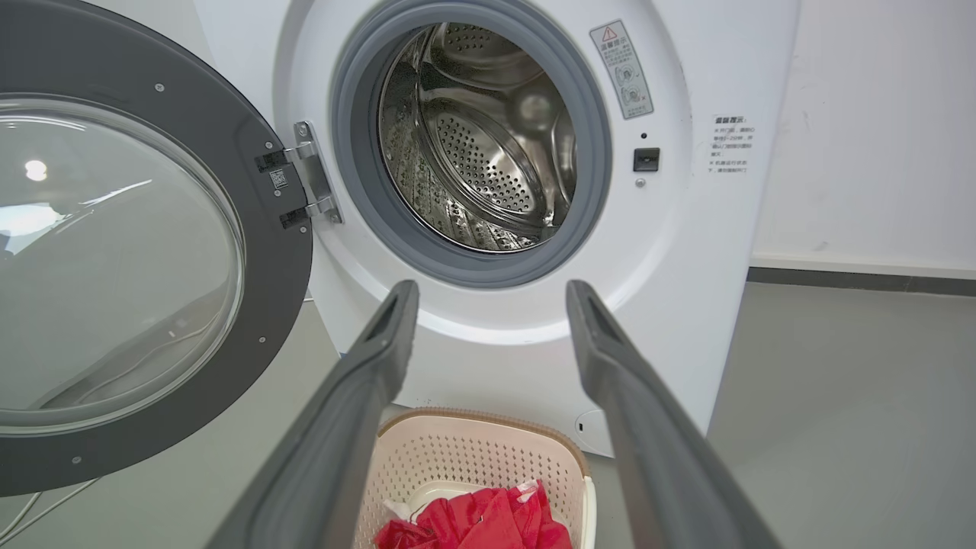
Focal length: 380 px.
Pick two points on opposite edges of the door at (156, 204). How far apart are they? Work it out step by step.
Physical size ≈ 44.1 cm
Opposite edges: (156, 33), (156, 453)
Size in pixels = 453 - 33 = 420 px
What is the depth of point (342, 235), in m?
0.57
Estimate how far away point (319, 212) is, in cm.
51.7
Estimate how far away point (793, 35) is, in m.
0.26
